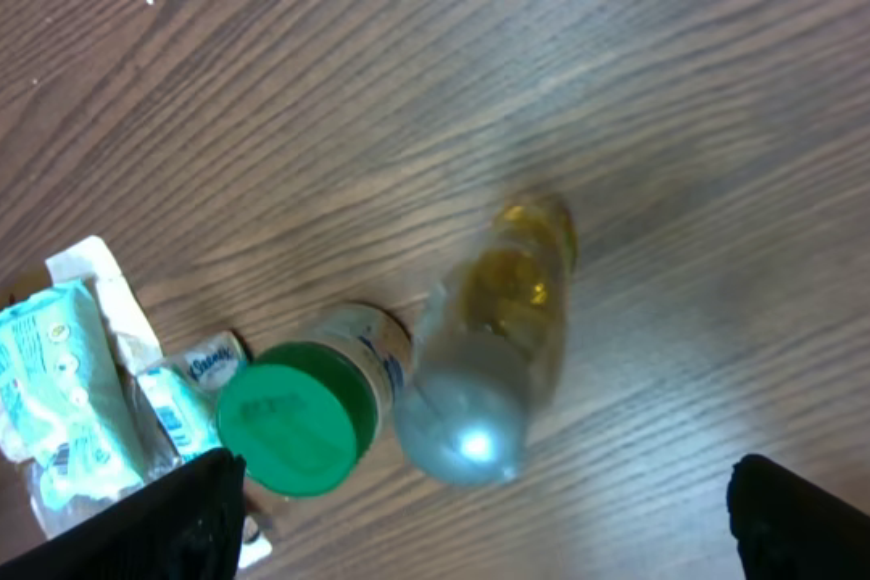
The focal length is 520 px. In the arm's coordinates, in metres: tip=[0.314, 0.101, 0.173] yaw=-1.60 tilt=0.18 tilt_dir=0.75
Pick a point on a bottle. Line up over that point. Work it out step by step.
Bottle: at (492, 323)
Going straight down, the gripper lands at: (510, 424)
Offset right in the image ≈ -0.007 m
Offset up in the image ≈ 0.013 m
Image right, in the arm's axes = (cos(yaw), sin(yaw)) = (cos(-1.60), sin(-1.60)) = (-0.029, -1.000)
Image up, in the arm's axes = (-sin(yaw), cos(yaw)) = (1.000, -0.029)
Move = offset right × image right + offset up × image up = -0.007 × (-0.029, -1.000) + 0.013 × (1.000, -0.029) = (0.013, 0.007) m
New position = tip + move = (0.314, 0.101) + (0.013, 0.007) = (0.327, 0.108) m
Length of the move = √(0.013² + 0.007²) = 0.015 m
Lined up before moving (within 0.02 m)? 0.015 < 0.02, so yes
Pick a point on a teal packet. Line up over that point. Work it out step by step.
Teal packet: at (50, 363)
Going straight down, the gripper lands at: (510, 424)
Offset right in the image ≈ -0.273 m
Offset up in the image ≈ -0.065 m, ignoring height (the point only appears above the landing spot because of the viewpoint)
Image right, in the arm's axes = (cos(yaw), sin(yaw)) = (cos(-1.60), sin(-1.60)) = (-0.029, -1.000)
Image up, in the arm's axes = (-sin(yaw), cos(yaw)) = (1.000, -0.029)
Move = offset right × image right + offset up × image up = -0.273 × (-0.029, -1.000) + (-0.065) × (1.000, -0.029) = (-0.057, 0.275) m
New position = tip + move = (0.314, 0.101) + (-0.057, 0.275) = (0.257, 0.376) m
Length of the move = √((-0.057)² + 0.275²) = 0.281 m
Lined up before moving (within 0.02 m)? 0.281 ≥ 0.02, so no
